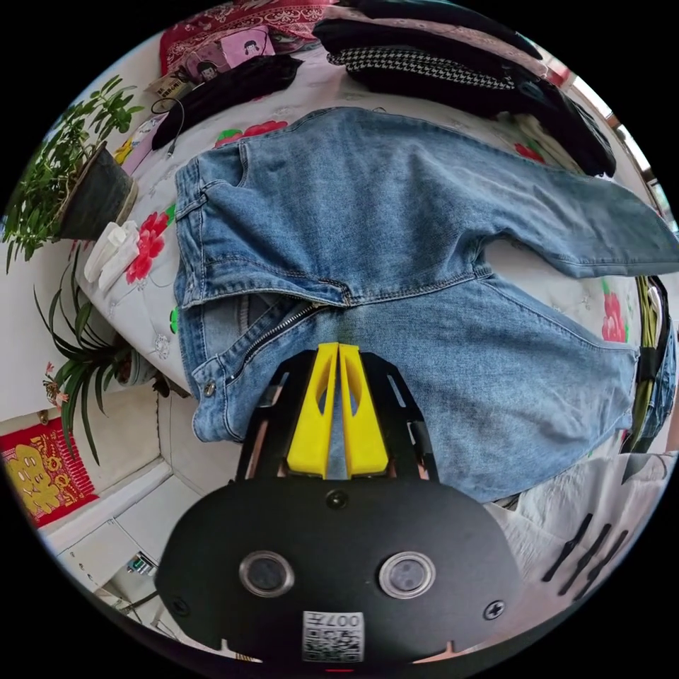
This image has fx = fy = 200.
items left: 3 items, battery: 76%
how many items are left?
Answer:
3 items
What's the depth to the blue jeans @ (396, 212)? Report lengths in cm. Round it.
Answer:
14
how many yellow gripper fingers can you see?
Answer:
two
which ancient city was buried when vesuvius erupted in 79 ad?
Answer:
pompeii
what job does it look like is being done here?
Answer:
it looks like the gripper is being used to handle or fold the jeans.
Give me the range from the camera to the spot at (361, 273). Report lengths in cm. Round it.
Answer:
15
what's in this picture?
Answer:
a black gripper with yellow fingers is over a pair of blue jeans laid on a white floral cloth, with more clothes piled behind and potted plants to the left.
